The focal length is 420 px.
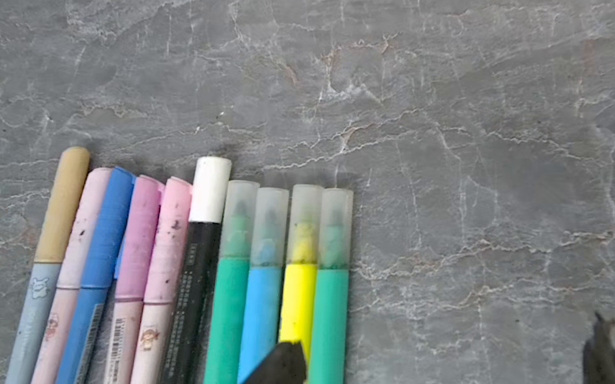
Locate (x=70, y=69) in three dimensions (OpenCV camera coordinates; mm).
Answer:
(-141, -76, 319)

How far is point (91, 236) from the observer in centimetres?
27.2

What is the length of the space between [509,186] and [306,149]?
0.11m

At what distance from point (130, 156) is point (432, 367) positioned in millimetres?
201

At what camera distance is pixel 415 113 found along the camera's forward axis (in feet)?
0.71

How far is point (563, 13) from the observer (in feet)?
0.62

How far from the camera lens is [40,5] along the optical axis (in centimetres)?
34.3

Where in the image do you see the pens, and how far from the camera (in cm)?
[183, 316], 23.9 cm

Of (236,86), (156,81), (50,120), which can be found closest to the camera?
(236,86)

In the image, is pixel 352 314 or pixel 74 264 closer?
pixel 352 314

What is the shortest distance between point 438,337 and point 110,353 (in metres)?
0.16

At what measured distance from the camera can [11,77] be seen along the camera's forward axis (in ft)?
1.11

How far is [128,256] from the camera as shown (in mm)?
260

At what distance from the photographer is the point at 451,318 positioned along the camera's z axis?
7.62 inches

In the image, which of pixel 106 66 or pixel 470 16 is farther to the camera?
pixel 106 66

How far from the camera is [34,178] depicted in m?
0.31

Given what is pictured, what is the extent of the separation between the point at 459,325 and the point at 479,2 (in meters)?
0.16

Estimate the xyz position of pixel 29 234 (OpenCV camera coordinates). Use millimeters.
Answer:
(-146, 18, 305)
